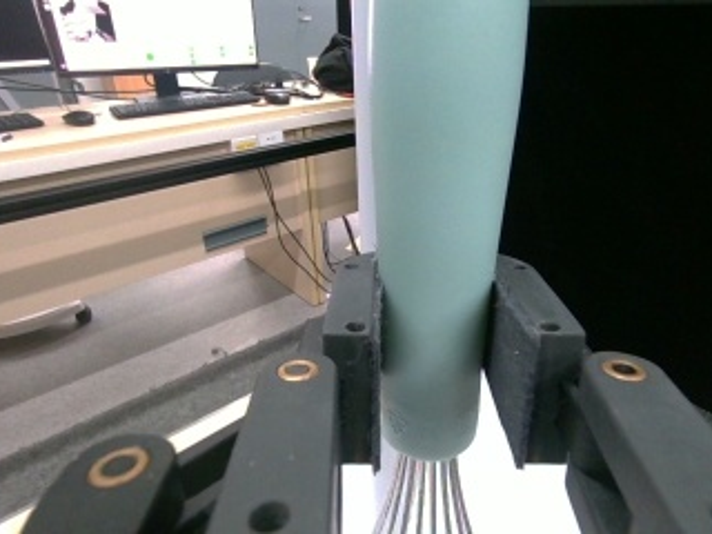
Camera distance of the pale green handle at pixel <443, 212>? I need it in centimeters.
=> 8.5cm.
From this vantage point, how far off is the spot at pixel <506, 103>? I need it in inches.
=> 3.2in.
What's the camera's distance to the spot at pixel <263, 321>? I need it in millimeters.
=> 1780mm.
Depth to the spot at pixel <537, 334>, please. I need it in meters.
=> 0.077m.
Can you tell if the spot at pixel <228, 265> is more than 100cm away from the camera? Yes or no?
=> Yes.
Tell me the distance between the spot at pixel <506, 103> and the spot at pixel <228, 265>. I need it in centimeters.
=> 215.4cm.
